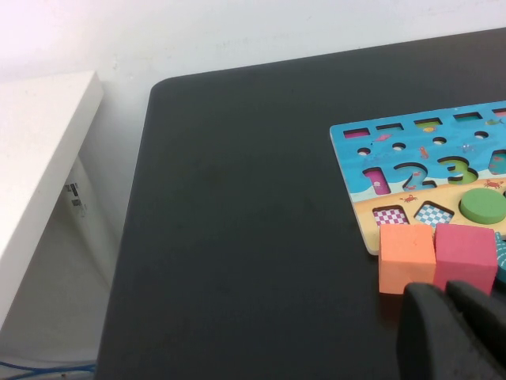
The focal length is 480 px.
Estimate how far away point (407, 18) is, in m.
0.622
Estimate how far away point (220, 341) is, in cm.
31.6
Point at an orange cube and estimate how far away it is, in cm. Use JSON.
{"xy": [406, 245], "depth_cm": 32.3}
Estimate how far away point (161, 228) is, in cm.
40.6
